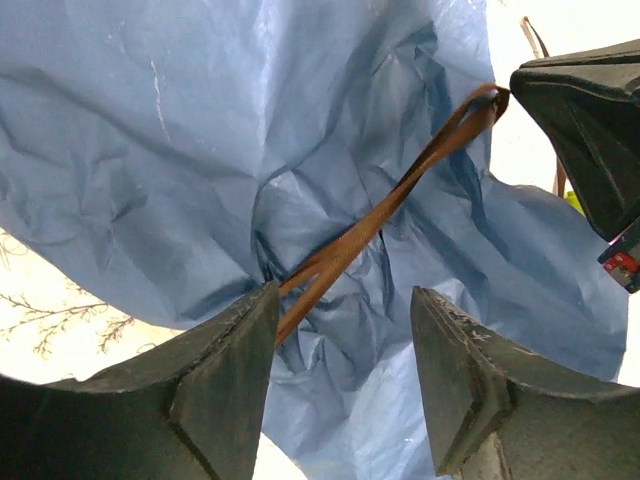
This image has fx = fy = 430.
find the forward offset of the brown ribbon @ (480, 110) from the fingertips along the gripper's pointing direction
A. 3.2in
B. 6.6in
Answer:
A.
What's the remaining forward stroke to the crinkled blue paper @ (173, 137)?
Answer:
0.9in
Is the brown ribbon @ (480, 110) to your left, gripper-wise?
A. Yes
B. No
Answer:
B.
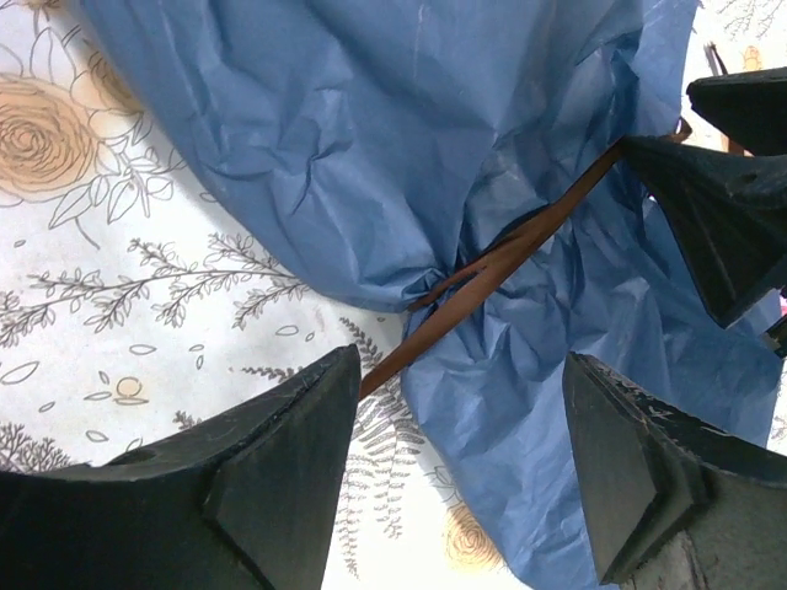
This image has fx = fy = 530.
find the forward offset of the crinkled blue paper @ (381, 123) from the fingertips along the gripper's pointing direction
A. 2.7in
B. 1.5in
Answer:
A.
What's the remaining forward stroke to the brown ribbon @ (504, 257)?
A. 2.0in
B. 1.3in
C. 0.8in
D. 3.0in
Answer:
A.
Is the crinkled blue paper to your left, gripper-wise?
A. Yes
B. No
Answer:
A.
